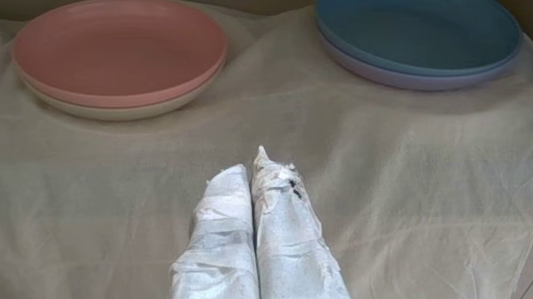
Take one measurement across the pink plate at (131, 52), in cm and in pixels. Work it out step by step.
Real span ≈ 18.6 cm
Edge pixels: (12, 52), (225, 52)
Span in the image = 225 - 12 = 213 px
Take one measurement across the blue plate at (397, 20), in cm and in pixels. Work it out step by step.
Real span ≈ 18.7 cm
Edge pixels: (316, 6), (521, 43)
Span in the image = sqrt((521 - 316)^2 + (43 - 6)^2) = 208 px
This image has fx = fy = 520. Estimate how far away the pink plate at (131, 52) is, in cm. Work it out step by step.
Depth = focal length * real span / span in the image = 520 * 18.6 / 213 = 45.4 cm
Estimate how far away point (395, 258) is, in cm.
46.7
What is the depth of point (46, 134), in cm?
42.7
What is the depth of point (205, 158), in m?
0.421
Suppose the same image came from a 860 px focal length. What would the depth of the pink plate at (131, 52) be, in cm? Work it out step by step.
Depth = focal length * real span / span in the image = 860 * 18.6 / 213 = 75.1 cm
